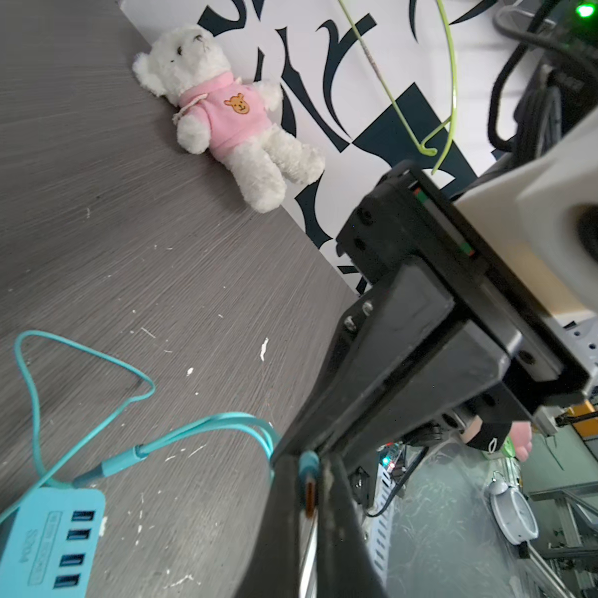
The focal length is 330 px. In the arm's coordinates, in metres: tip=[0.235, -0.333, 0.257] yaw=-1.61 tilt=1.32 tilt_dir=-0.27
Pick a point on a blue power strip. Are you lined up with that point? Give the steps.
Blue power strip: at (42, 561)
Spot straight below the gripper: (77, 558)
Error right in the image ≈ -0.018 m
Error up in the image ≈ -0.003 m
Image right, in the arm's axes = (cos(yaw), sin(yaw)) = (cos(-1.61), sin(-1.61)) = (-0.039, -0.999)
Image up, in the arm's axes = (-sin(yaw), cos(yaw)) = (0.999, -0.039)
Move = error right × image right + error up × image up = -0.018 × (-0.039, -0.999) + (-0.003) × (0.999, -0.039) = (-0.002, 0.018) m
New position = tip + move = (0.235, -0.333) + (-0.002, 0.018) = (0.233, -0.315) m
Distance to move = √((-0.002)² + 0.018²) = 0.018 m
Lined up (within 0.02 m)? 0.018 < 0.02, so yes
